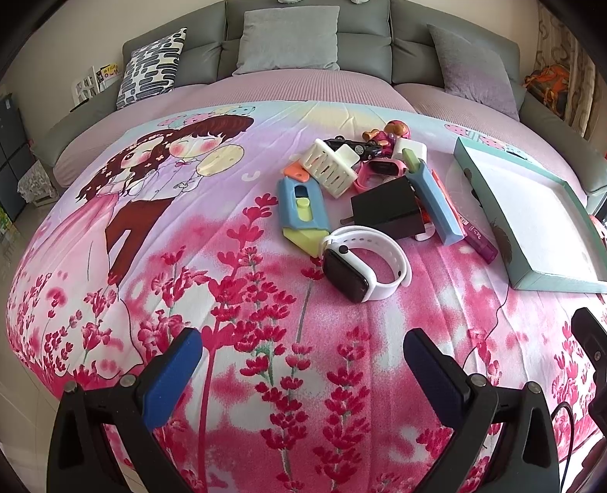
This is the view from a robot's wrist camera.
Distance of the white smartwatch at pixel column 366, row 268 from the lens?
Answer:
About 0.134 m from the camera.
The white slotted holder at pixel column 332, row 169 or the long blue cutter at pixel column 434, row 202: which one is farther away from the camera?
Answer:
The white slotted holder is the farther one.
How far does the long blue cutter at pixel column 434, row 202 sit from the pink watch at pixel column 380, row 171?
Answer:
It's about 0.091 m.
I'm wondering how far the blue-yellow box cutter at pixel column 303, row 213 is from pixel column 371, row 319.
Answer:
I get 0.097 m.
From this vantage point, how far off is the blue-yellow box cutter at pixel column 303, row 213?
Answer:
Looks like 0.189 m.
How far are the white slotted holder at pixel column 332, row 169 and pixel column 276, row 314 from each other?
Answer:
Best guess: 0.132 m.
Of the pink watch at pixel column 380, row 171 and the black charger at pixel column 387, row 213, which one is farther from the camera?
Answer:
The pink watch.
I want the one farther from the camera, pixel column 297, row 149 or pixel column 371, row 319.
Answer:
Pixel column 297, row 149, by depth.
